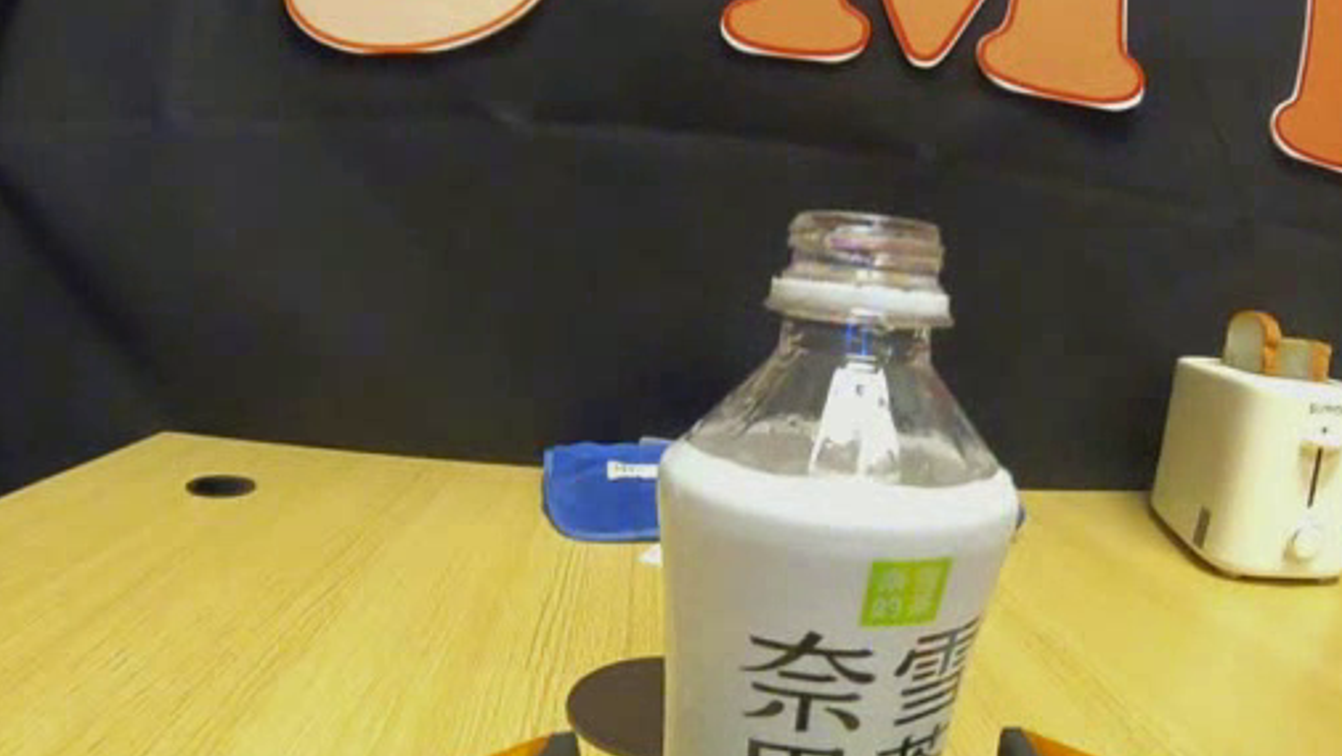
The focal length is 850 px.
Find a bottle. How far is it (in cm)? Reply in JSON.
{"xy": [842, 505], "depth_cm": 11.5}
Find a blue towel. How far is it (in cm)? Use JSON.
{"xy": [592, 473], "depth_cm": 65.9}
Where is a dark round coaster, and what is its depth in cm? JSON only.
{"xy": [616, 704], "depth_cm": 36.1}
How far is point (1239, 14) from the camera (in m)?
0.653
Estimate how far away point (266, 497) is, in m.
0.576
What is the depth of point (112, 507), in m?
0.489
